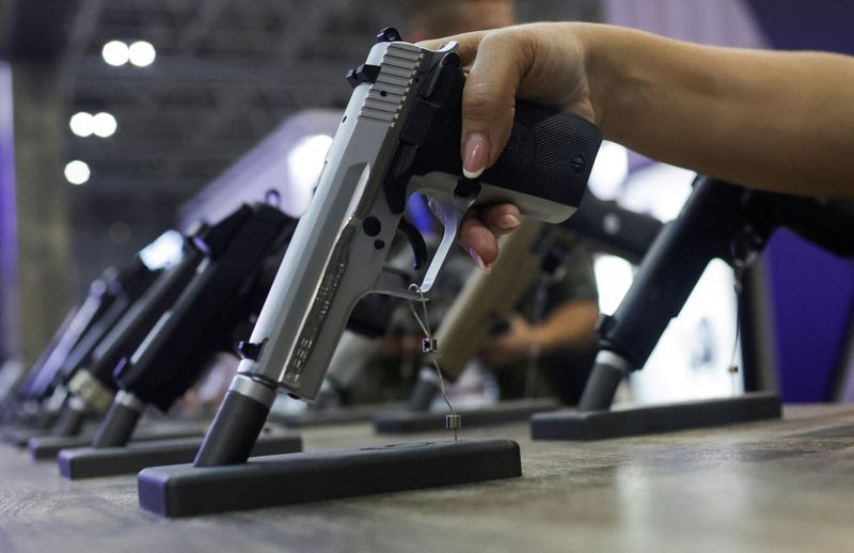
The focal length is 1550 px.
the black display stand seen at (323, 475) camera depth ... 814 mm
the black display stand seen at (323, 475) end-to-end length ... 200 mm
